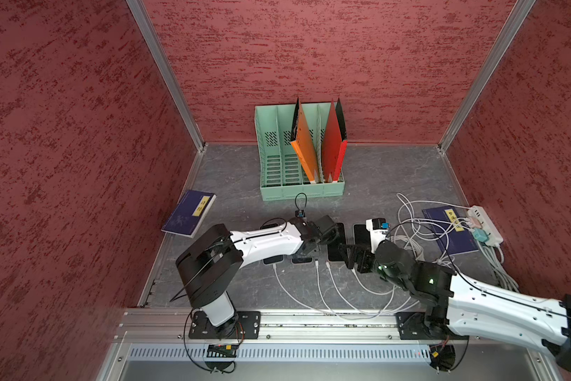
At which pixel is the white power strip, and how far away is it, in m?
(495, 238), 0.901 m
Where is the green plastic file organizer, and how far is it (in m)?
(282, 176), 1.113 m
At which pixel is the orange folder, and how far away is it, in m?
(301, 141), 0.858 m
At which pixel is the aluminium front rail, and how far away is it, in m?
(366, 325), 0.768 m
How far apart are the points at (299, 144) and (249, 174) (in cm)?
37.1
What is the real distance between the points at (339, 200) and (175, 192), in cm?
68.6
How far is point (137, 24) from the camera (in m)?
0.818
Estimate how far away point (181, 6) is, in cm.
80.7
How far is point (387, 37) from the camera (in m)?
0.875
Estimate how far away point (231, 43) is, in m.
0.898
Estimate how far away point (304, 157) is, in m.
0.873
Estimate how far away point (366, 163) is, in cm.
116.4
